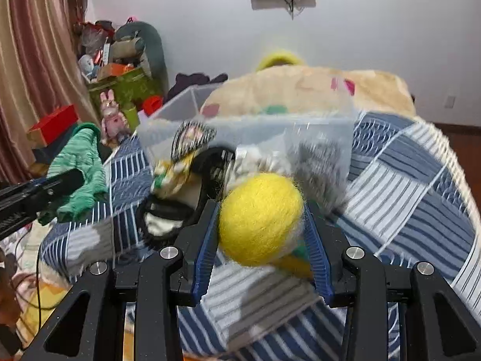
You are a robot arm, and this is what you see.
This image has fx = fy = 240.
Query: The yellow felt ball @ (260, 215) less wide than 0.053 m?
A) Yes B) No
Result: A
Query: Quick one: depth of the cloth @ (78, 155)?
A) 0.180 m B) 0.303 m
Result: A
